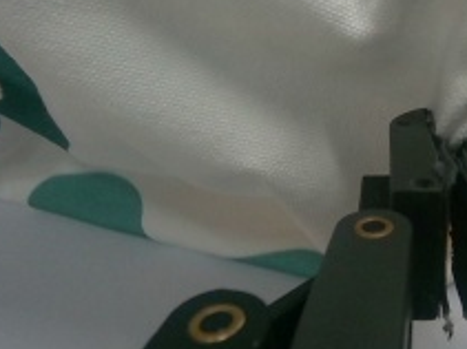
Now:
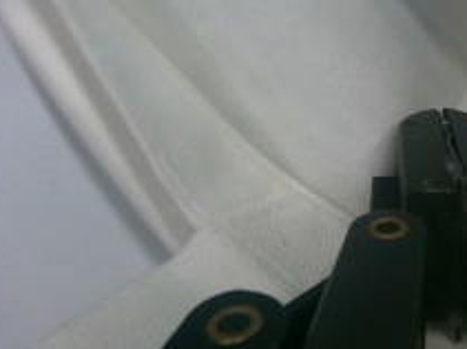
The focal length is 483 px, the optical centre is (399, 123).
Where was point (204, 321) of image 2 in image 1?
on the gripper
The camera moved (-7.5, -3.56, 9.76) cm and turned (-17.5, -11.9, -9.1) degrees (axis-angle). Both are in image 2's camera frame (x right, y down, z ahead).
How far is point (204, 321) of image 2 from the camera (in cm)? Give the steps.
Same point in image 1: it moves with the camera, so can't triangulate
Estimated depth ≈ 5.7 cm
